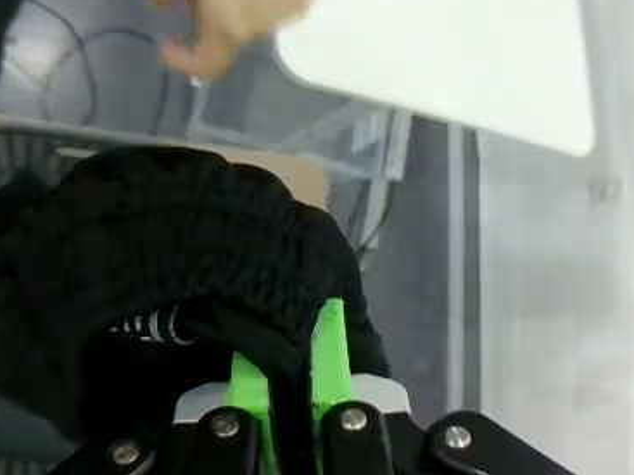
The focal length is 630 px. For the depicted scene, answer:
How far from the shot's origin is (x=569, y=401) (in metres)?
1.547

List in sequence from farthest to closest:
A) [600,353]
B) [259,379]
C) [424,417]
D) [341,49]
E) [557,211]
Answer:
[424,417], [557,211], [600,353], [341,49], [259,379]

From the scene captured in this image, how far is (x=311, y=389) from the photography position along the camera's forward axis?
11.8cm

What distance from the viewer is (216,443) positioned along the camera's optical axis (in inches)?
3.97

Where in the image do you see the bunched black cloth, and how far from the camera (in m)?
[118, 277], 0.129 m

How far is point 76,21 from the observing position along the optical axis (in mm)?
1479

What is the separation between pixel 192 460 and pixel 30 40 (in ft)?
5.202

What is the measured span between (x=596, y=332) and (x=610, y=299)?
94 millimetres

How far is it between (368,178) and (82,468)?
5.410 ft

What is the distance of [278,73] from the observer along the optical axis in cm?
162.8

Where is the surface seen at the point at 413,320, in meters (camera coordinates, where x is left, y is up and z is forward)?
(-0.284, -0.247, 1.836)

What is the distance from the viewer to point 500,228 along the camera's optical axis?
1.861 meters

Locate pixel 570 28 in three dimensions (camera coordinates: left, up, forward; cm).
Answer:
(-46.0, 37.2, 102.9)

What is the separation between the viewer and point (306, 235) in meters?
0.137

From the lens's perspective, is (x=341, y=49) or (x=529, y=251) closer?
(x=341, y=49)

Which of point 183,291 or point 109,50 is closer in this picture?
point 183,291

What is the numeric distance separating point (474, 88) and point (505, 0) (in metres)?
0.198

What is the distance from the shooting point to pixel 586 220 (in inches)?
61.61
